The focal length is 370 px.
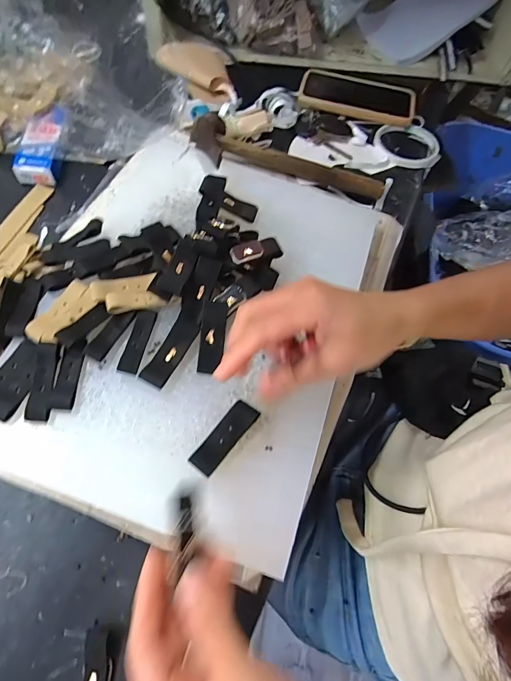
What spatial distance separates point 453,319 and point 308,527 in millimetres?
275

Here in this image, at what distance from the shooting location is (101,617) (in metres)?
0.26

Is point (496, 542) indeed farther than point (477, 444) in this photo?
No

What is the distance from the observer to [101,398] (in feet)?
0.93

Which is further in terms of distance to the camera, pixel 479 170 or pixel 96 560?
pixel 479 170

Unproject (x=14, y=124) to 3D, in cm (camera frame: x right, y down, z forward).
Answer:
(-30.2, -26.9, 45.7)

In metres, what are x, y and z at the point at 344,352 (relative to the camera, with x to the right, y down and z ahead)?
(0.056, 0.007, 0.234)

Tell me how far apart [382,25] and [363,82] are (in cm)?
15.9

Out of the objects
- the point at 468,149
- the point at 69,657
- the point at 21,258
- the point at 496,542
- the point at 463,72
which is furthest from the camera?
the point at 468,149

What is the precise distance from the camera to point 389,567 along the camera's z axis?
1.156 ft

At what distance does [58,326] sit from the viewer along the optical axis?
0.972ft

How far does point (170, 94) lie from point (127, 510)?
40.6cm

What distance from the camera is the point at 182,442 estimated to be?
0.28m

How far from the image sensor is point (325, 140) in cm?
51.5

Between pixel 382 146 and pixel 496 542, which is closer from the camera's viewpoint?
pixel 496 542

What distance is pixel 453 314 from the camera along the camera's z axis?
0.953 ft

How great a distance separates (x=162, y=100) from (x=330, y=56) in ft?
1.10

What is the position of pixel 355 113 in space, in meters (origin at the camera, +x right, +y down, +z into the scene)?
(0.140, -0.319, 0.530)

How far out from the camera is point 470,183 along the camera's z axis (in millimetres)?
772

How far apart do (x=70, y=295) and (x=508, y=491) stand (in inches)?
13.90

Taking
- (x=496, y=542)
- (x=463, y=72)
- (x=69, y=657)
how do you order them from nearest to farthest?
(x=496, y=542) → (x=69, y=657) → (x=463, y=72)

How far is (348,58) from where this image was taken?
587mm

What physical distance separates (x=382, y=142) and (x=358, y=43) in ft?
0.67
